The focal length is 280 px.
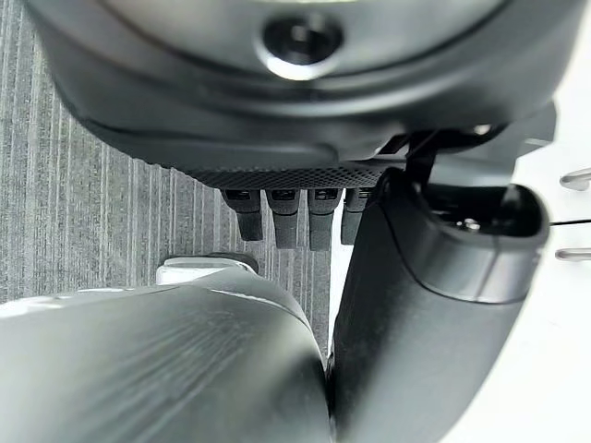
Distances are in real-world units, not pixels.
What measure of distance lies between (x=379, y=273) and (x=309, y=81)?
4.2 cm

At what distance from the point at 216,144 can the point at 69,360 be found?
0.176ft

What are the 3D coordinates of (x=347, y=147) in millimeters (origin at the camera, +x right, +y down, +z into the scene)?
(9, -19, 62)

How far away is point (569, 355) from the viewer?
0.821ft

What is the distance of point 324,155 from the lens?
0.214 feet

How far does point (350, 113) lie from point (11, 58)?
0.777 metres

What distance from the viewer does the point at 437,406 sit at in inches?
2.76

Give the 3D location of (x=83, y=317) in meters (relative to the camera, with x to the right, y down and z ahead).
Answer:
(-0.057, 0.021, 0.071)

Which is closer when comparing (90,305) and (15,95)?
(90,305)

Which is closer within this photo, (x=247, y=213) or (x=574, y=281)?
(x=247, y=213)

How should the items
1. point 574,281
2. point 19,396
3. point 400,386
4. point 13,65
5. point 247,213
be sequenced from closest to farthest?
point 19,396 < point 400,386 < point 247,213 < point 574,281 < point 13,65

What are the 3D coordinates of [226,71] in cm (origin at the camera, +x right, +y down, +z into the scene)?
(-1.4, -2.8, 4.8)

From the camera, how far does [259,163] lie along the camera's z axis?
0.071 metres

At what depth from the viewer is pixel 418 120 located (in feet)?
0.175

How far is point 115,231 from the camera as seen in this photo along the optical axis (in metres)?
0.544

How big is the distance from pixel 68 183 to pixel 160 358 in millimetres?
643

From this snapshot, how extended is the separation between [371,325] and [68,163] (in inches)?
26.75

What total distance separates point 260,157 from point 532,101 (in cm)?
5.6

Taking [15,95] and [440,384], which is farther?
[15,95]

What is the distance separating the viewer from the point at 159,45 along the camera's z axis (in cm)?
4.5

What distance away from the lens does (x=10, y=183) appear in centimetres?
50.9

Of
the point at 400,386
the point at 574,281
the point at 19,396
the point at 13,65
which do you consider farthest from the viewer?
the point at 13,65

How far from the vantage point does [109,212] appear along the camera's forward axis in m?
0.543
